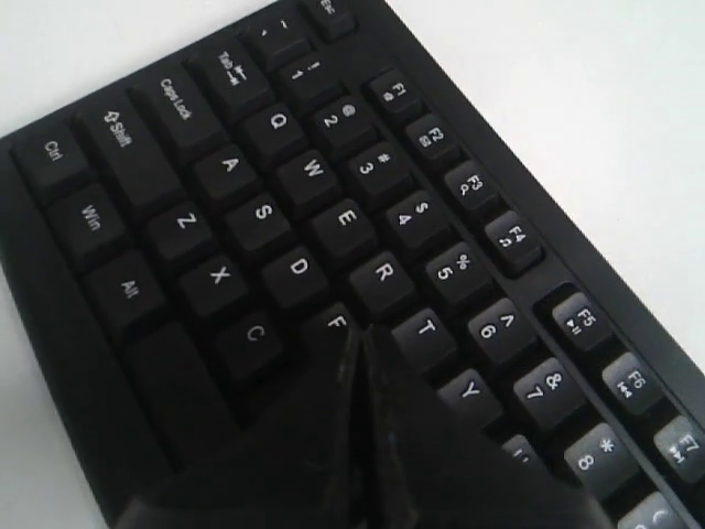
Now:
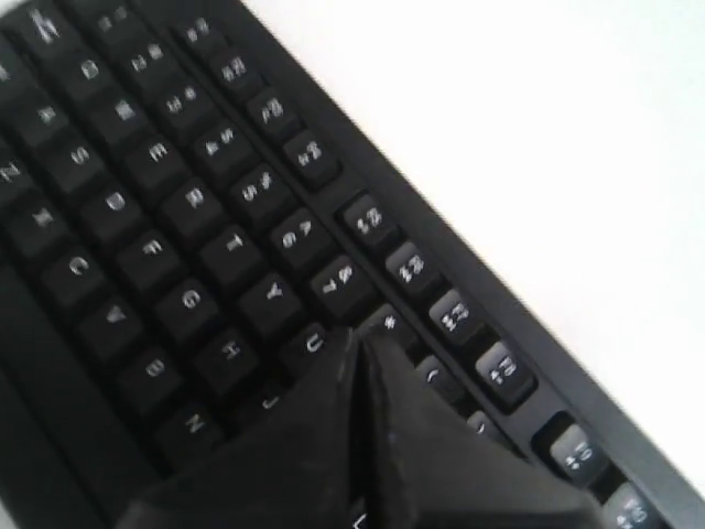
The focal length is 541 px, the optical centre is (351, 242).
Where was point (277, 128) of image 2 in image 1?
[478, 200]
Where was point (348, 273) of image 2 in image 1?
[556, 381]
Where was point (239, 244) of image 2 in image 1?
[432, 330]
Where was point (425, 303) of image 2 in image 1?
[645, 428]
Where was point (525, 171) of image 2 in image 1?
out of view
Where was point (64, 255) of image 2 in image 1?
[240, 320]
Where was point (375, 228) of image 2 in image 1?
[587, 331]
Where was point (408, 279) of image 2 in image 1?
[626, 397]
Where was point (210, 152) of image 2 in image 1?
[403, 220]
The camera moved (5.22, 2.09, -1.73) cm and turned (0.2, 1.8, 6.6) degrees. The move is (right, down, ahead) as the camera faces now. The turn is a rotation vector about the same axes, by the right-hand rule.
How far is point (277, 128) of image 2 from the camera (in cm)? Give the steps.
Match in image 1: (478, 200)
Lens distortion: small
Without the rotation = (478, 200) rotated by (-0.2, -1.8, -6.6) degrees = (455, 189)
Shift in x = 455 − 277 = 178 px
Pixels from centre = 455 − 351 = 104 px
Depth = (focal length × move right − pixels from centre × move ahead) ÷ shift = (541 × 5.22 − 104 × (-1.73)) ÷ 178 = (2824.02 − (-179.92)) ÷ 178 = 3003.94 ÷ 178 = 16.9 cm
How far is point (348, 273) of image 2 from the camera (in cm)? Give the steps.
Match in image 1: (556, 381)
Lens distortion: small
Without the rotation = (556, 381) rotated by (-0.2, -1.8, -6.6) degrees = (551, 358)
Shift in x = 551 − 348 = 203 px
Pixels from centre = 551 − 351 = 200 px
Depth = (focal length × move right − pixels from centre × move ahead) ÷ shift = (541 × 5.22 − 200 × (-1.73)) ÷ 203 = (2824.02 − (-346)) ÷ 203 = 3170.02 ÷ 203 = 15.6 cm
